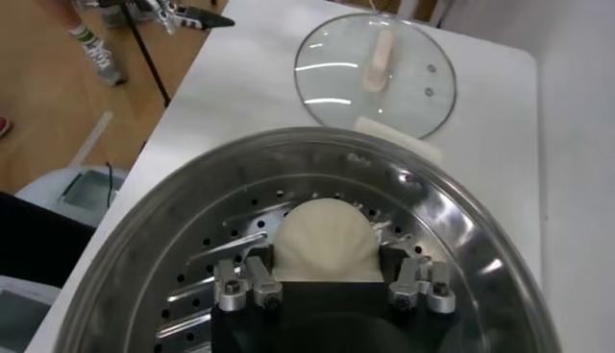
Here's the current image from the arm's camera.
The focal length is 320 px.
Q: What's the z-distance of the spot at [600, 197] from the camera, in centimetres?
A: It's about 37.6 centimetres away.
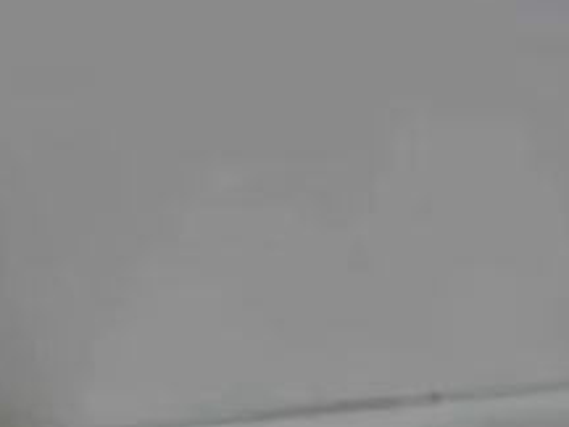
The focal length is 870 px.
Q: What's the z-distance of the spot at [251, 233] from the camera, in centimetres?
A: It's about 69.6 centimetres away.
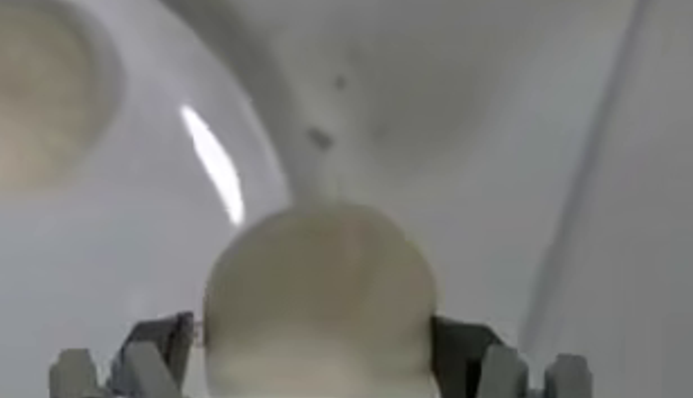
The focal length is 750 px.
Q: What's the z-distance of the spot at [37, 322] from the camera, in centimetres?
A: It's about 33.0 centimetres away.
